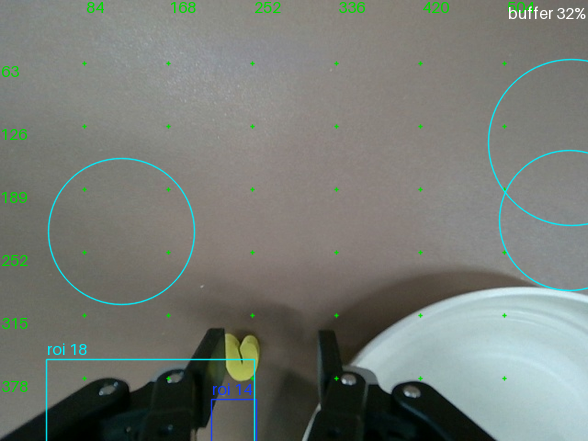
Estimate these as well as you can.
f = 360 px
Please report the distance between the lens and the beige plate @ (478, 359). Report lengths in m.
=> 0.173
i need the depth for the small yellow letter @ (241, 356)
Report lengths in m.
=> 0.171
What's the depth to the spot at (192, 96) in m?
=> 0.169
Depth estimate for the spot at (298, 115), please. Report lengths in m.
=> 0.170
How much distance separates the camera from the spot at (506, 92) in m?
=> 0.170
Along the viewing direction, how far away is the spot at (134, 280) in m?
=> 0.175
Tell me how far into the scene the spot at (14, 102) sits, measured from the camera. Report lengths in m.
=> 0.168
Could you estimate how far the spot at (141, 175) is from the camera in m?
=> 0.171
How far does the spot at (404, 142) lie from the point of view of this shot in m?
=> 0.171
